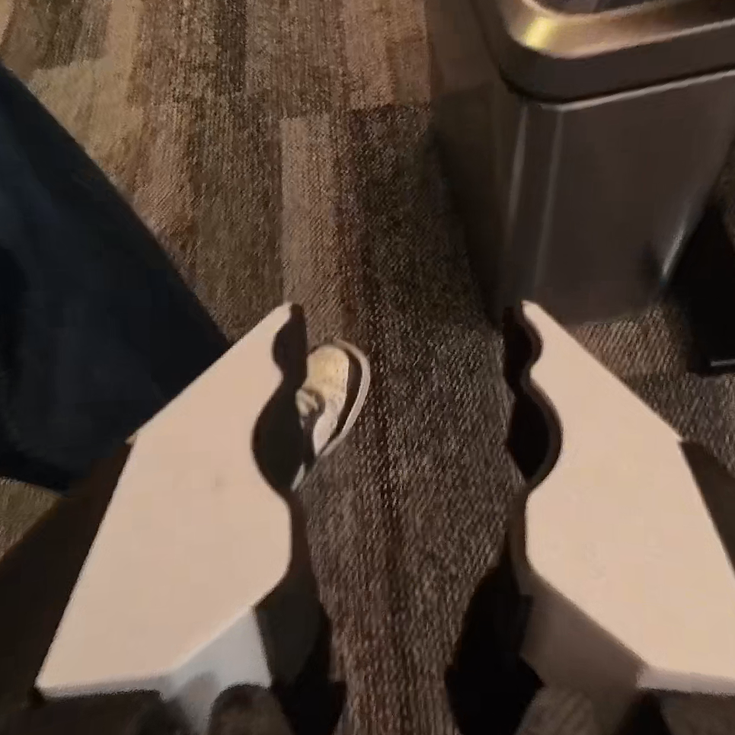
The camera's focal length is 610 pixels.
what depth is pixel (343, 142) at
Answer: 0.925 meters.
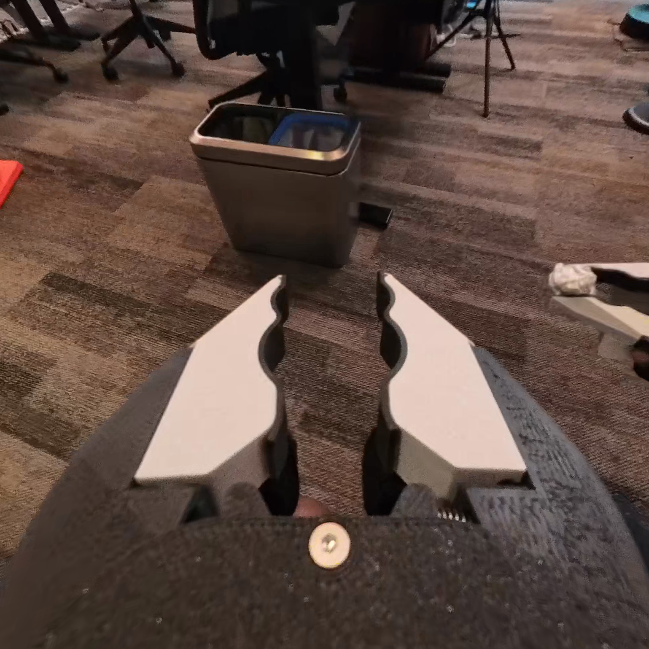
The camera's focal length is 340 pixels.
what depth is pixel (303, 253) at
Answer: 1.079 meters.
